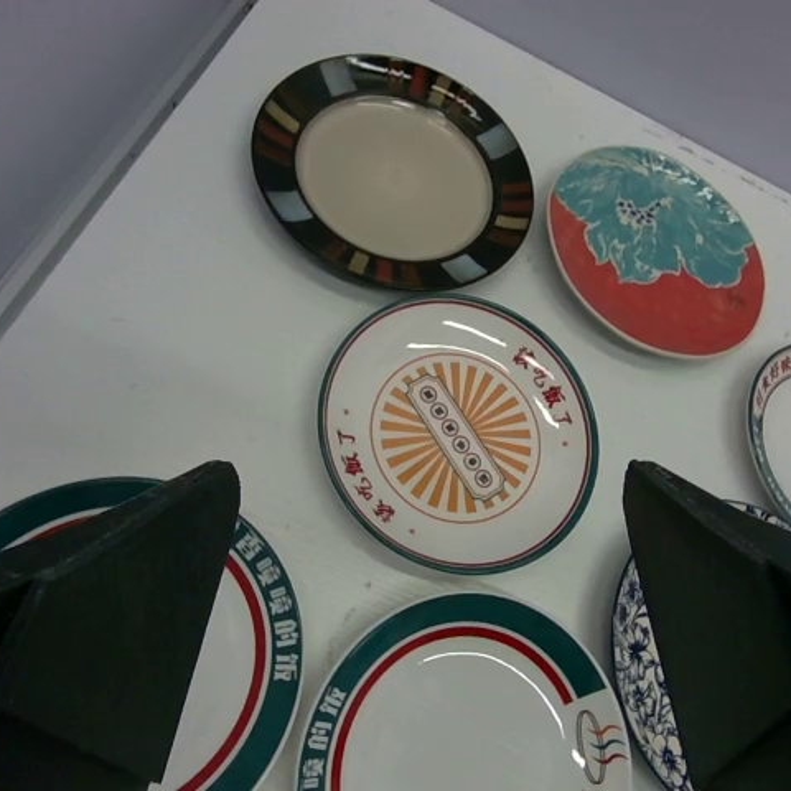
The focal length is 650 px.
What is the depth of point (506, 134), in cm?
54.4
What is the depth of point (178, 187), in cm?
45.7
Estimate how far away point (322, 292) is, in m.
0.460
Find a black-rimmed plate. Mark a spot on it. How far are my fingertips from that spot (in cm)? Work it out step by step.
Where the fingertips would meet: pixel (429, 474), depth ≈ 14.9 cm
Black-rimmed plate: pixel (386, 165), depth ≈ 51.8 cm
Ahead = object depth - fingertip depth = 51.8 - 14.9 = 36.9 cm
Right of the fingertips ≈ -4.9 cm
Down from the fingertips ≈ -20.9 cm
Straight-line distance = √(ahead² + right² + down²) = √(36.9² + (-4.9)² + (-20.9)²) = 42.7 cm
